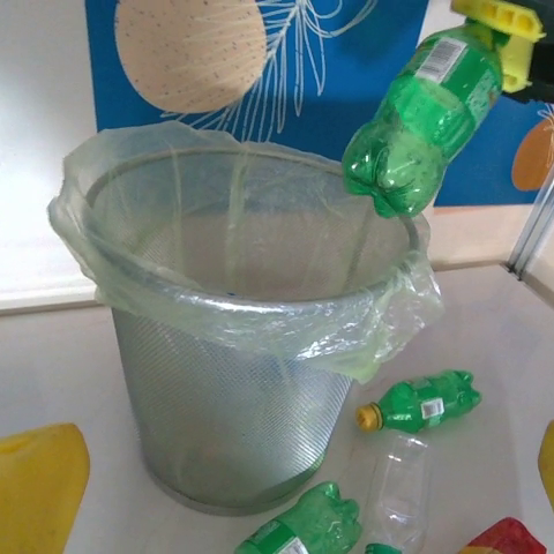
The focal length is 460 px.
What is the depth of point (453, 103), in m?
0.257
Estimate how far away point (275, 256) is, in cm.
51.3
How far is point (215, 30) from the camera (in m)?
0.523
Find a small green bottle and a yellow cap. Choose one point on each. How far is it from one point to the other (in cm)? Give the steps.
Small green bottle: pixel (416, 404), depth ≈ 52.2 cm
Yellow cap: pixel (367, 414), depth ≈ 51.7 cm
Gap in the image plane ≈ 5.8 cm
Depth gap = 52.2 - 51.7 = 0.5 cm
Straight-line distance = sqrt(gap in the image plane^2 + depth gap^2) = sqrt(5.8^2 + 0.5^2) = 5.8 cm
